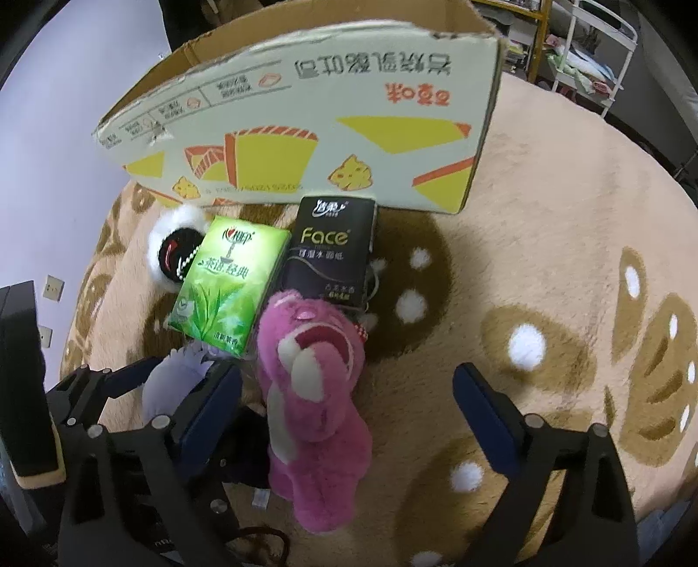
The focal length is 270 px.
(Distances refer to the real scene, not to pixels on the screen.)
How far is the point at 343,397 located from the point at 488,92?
A straight line from the point at 343,397 to the point at 488,92 would be 5.0 inches long.
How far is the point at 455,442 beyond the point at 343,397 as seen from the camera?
The point at 455,442 is farther from the camera than the point at 343,397 by 1.1 inches.
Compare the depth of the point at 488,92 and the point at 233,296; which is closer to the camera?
For the point at 488,92 versus the point at 233,296, closer to the camera is the point at 488,92.
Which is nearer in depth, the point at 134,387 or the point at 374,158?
When the point at 134,387 and the point at 374,158 are compared by distance to the camera, the closer is the point at 374,158.
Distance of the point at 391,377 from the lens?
From the viewpoint of this photo, the point at 391,377 is 5.4 inches away.
